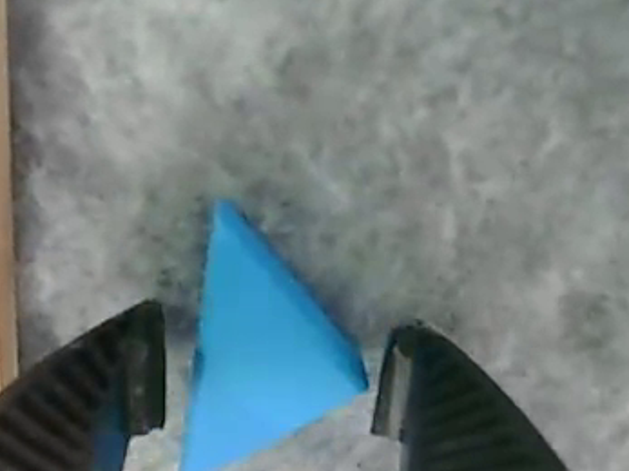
Query: From the camera, how far is the point at column 187, row 230? Roughly is fine.
Result: 114 millimeters
Query: What is the distance between the point at column 336, row 252 and the point at column 153, row 149, measured point to point? Roughly is fine.
Result: 30 millimeters
Query: The point at column 153, row 149 closer than 70 millimeters to the lens?
Result: no
Query: Can you estimate how far the point at column 526, row 58 is from the point at column 316, row 326? Roughly is fine.
Result: 45 millimeters
Query: Estimate the camera's range to the point at column 336, row 252. Roughly is fine.
Result: 118 millimeters
Query: How far away from the viewer does the point at column 609, row 459 sit? Roughly is fine.
Result: 139 millimeters
Query: At what distance from the camera does the point at column 526, row 58 appear? Roughly is fine.
Result: 106 millimeters
Query: I need to know: is the point at column 537, row 89 over 200 millimeters from the camera?
Result: no
